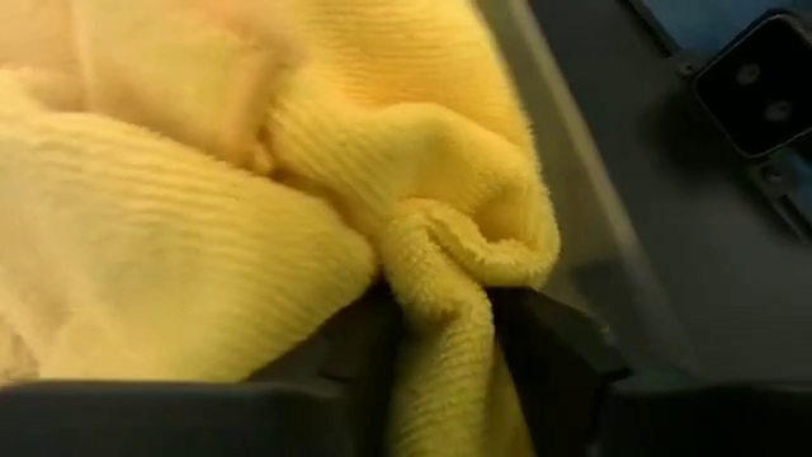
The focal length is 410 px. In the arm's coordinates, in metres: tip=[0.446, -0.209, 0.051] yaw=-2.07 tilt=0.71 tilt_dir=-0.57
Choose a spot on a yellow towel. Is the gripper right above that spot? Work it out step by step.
Yellow towel: at (444, 279)
Where the gripper would land: (447, 304)
Offset right in the image ≈ -0.003 m
Offset up in the image ≈ 0.002 m
Image right, in the arm's axes = (cos(yaw), sin(yaw)) = (cos(-2.07), sin(-2.07)) = (-0.479, -0.878)
Image up, in the arm's axes = (-sin(yaw), cos(yaw)) = (0.878, -0.479)
Move = offset right × image right + offset up × image up = -0.003 × (-0.479, -0.878) + 0.002 × (0.878, -0.479) = (0.003, 0.002) m
New position = tip + move = (0.446, -0.209) + (0.003, 0.002) = (0.449, -0.207) m
Distance to move = √(0.003² + 0.002²) = 0.004 m
Lined up (within 0.02 m)? 0.004 < 0.02, so yes
